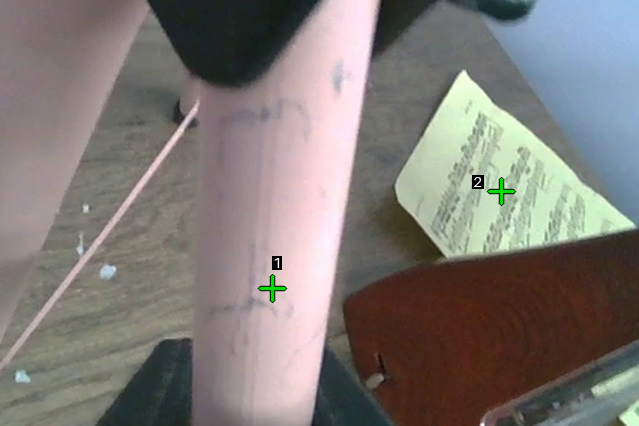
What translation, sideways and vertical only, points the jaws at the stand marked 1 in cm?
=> right 0.3 cm, up 3.4 cm
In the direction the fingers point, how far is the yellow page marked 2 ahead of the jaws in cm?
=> roughly 34.8 cm
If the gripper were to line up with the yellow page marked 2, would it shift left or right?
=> right
